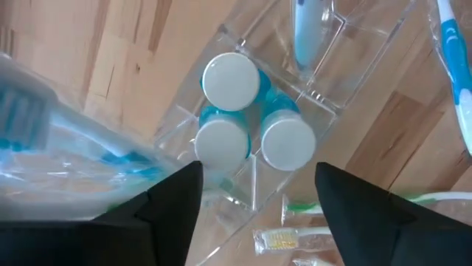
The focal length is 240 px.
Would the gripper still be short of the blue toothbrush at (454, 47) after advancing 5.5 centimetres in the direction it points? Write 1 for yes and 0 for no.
1
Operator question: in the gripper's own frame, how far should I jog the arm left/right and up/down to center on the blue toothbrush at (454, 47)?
It's 5.4 inches to the right and 2.2 inches up in the gripper's frame.
